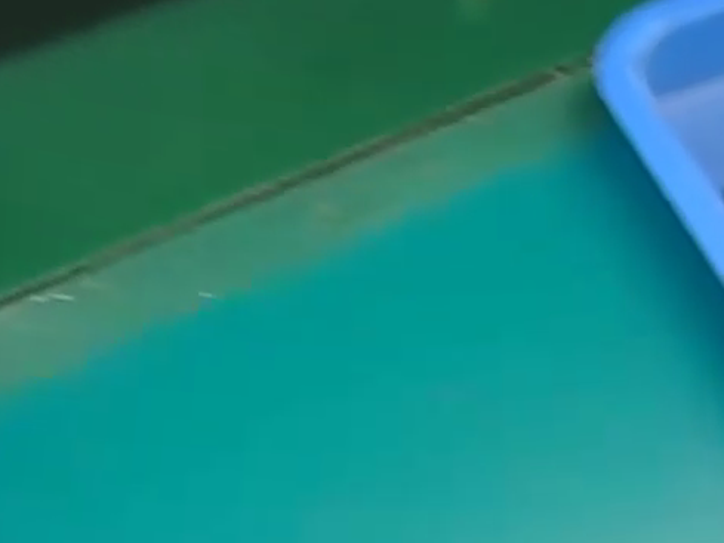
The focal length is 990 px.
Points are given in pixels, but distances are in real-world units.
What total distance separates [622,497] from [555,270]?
0.309ft

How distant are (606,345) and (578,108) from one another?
0.107 metres

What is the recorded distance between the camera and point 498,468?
0.390 m

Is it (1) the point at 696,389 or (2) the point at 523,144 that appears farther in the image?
(2) the point at 523,144

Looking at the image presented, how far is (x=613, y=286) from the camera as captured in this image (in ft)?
1.303

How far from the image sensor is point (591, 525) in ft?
1.249

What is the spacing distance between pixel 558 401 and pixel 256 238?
0.455 feet

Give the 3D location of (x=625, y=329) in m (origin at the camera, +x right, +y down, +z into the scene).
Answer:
(0.107, 0.024, 0.394)

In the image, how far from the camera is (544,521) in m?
0.384

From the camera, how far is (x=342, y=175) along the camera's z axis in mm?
423

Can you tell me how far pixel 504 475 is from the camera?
15.35 inches

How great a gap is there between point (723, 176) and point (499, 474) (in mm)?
151

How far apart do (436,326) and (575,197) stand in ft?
0.261

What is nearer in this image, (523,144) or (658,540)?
(658,540)

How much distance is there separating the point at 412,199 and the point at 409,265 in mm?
29

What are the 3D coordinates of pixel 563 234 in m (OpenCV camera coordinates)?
(0.083, -0.015, 0.404)

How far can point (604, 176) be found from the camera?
16.08 inches

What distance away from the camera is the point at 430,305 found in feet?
1.317

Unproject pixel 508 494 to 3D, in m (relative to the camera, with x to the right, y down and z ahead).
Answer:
(0.058, 0.088, 0.388)

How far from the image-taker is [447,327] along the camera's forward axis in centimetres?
40.1
